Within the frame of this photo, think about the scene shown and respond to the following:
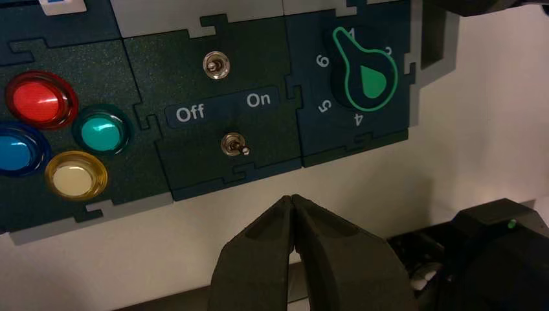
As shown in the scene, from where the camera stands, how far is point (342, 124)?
0.720ft

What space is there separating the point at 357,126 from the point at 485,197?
1.166 ft

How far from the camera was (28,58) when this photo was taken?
0.491 feet

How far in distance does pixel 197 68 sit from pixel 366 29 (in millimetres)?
123

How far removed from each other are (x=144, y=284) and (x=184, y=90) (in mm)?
247

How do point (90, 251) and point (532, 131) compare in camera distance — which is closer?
point (90, 251)

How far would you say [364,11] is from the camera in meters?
0.197

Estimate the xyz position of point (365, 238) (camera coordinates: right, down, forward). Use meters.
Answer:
(0.029, 0.025, 0.088)

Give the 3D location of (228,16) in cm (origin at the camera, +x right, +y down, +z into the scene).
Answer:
(-2.8, -8.8, 17.3)

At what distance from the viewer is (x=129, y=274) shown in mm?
304

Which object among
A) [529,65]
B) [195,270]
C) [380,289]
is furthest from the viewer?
[529,65]

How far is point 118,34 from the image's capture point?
0.159 metres

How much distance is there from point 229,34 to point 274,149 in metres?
0.084

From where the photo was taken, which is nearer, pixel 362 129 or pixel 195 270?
pixel 362 129

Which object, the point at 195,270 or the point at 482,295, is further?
the point at 195,270

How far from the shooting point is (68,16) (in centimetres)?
15.0

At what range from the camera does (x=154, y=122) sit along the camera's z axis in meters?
0.179

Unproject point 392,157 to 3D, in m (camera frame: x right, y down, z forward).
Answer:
(0.151, 0.000, 0.359)

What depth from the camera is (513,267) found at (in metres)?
0.255

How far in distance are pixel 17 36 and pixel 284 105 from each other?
0.508 feet

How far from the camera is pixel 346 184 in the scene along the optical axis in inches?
13.86

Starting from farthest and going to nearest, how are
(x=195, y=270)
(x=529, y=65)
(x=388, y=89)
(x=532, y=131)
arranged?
1. (x=532, y=131)
2. (x=529, y=65)
3. (x=195, y=270)
4. (x=388, y=89)

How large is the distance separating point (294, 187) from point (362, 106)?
0.157 meters
